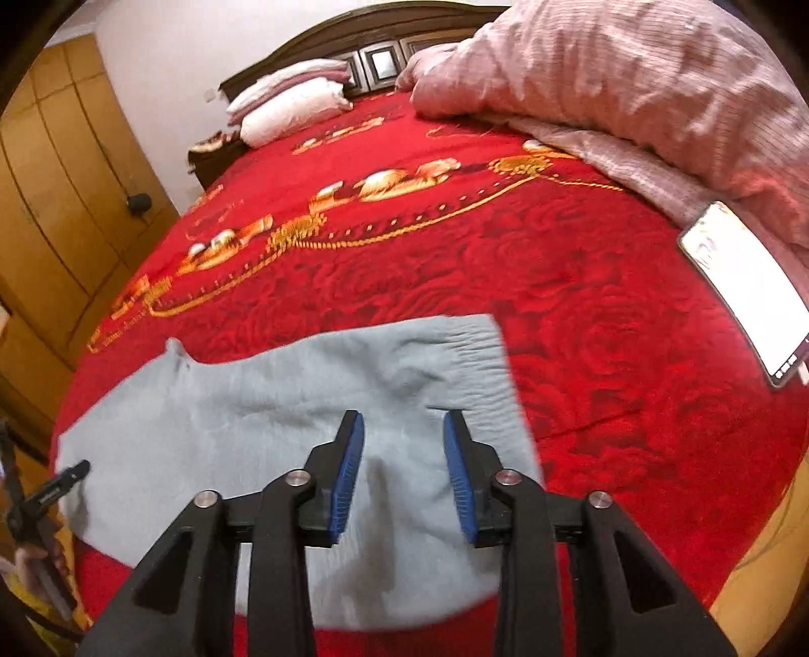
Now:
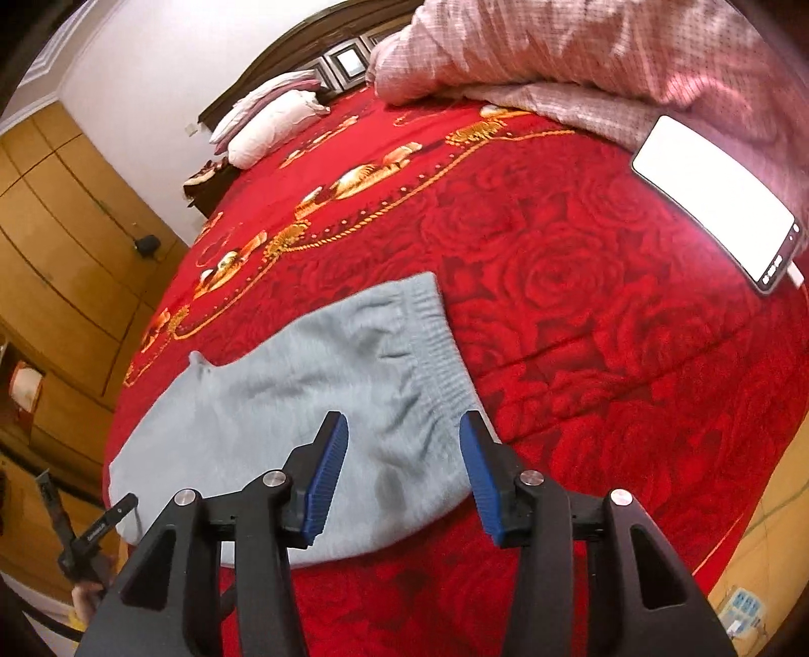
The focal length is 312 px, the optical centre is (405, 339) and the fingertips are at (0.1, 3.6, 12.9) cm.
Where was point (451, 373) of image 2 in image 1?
[511, 439]
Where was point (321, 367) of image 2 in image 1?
[342, 401]
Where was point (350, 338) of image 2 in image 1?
[390, 378]
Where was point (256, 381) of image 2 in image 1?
[249, 398]
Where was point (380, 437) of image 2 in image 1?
[421, 503]
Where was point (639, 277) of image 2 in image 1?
[682, 359]
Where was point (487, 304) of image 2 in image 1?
[541, 362]
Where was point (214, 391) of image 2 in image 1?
[191, 393]
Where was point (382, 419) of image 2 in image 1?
[426, 482]
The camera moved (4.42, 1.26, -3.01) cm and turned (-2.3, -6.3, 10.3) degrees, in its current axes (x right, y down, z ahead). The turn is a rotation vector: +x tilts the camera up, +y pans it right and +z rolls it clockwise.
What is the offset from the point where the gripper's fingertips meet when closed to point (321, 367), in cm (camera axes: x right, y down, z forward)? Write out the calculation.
Match in image 1: (342, 401)
Lens distortion: small
With the camera's turn undone = (342, 401) rotated by (2.3, 6.3, -10.3) degrees = (388, 394)
Parallax in x = 388 - 321 = 67 px
Pixels from centre = 388 - 405 = -17 px
Depth = (focal length * move right - pixels from centre * move ahead) / parallax = (312 * 4.42 - (-17) * (-3.01)) / 67 = (1379.04 - 51.17) / 67 = 1327.87 / 67 = 19.8 cm
Right of the camera: about -5.5 cm
Down from the camera: about 1.9 cm
Offset = (right, down, depth) - fingertips = (-5.5, 1.9, 19.8) - (0.1, 3.6, 12.9) = (-5.6, -1.7, 6.9) cm
Between the fingers? no
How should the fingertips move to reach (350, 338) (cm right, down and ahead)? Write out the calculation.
Match in image 1: (390, 378)
Lens distortion: small
With the camera's turn undone = (390, 378) rotated by (2.3, 6.3, -10.3) degrees = (430, 364)
Parallax in x = 430 - 350 = 80 px
Pixels from centre = 430 - 405 = 25 px
Depth = (focal length * move right - pixels from centre * move ahead) / parallax = (312 * 4.42 - 25 * (-3.01)) / 80 = (1379.04 - (-75.25)) / 80 = 1454.29 / 80 = 18.2 cm
Right of the camera = (x - centre x) * depth / focal length = (350 - 405) * 18.2 / 312 = -3.2 cm
Down from the camera = (y - centre y) * depth / focal length = (338 - 339) * 18.2 / 312 = -0.1 cm
Offset = (right, down, depth) - fingertips = (-3.2, -0.1, 18.2) - (0.1, 3.6, 12.9) = (-3.3, -3.7, 5.3) cm
Between the fingers? no
